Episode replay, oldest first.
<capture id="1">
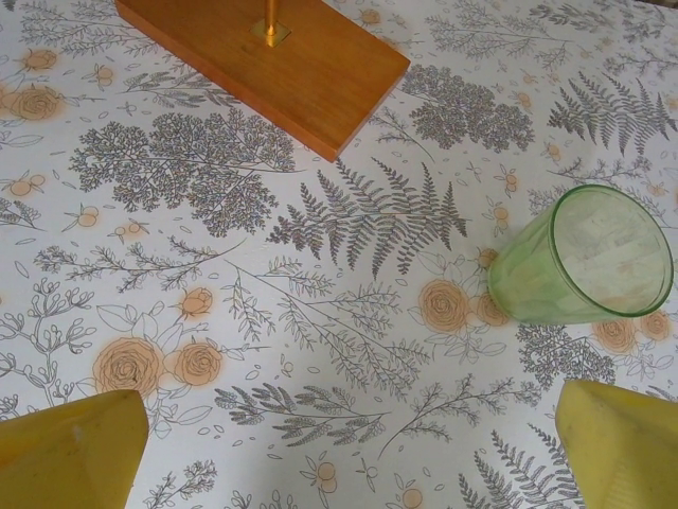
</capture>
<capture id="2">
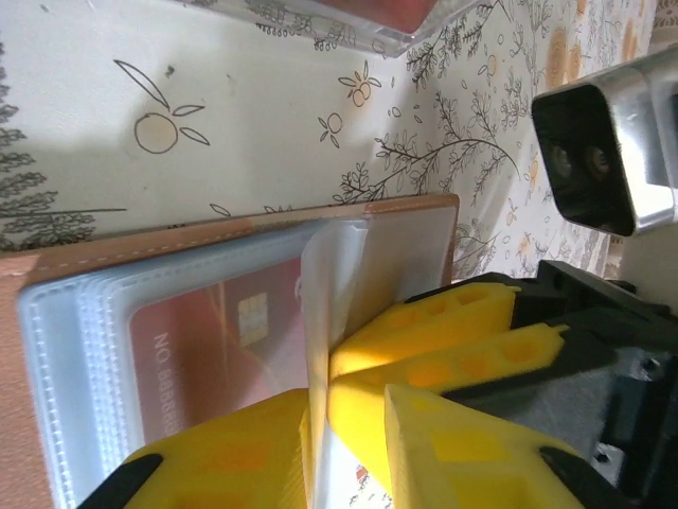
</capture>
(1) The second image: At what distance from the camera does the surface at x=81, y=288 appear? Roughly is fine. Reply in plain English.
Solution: Close to 7 cm.
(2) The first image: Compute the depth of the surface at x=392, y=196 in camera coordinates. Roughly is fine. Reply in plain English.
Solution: Approximately 33 cm.
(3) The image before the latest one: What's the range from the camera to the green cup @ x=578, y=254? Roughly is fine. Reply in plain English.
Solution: Depth: 30 cm.
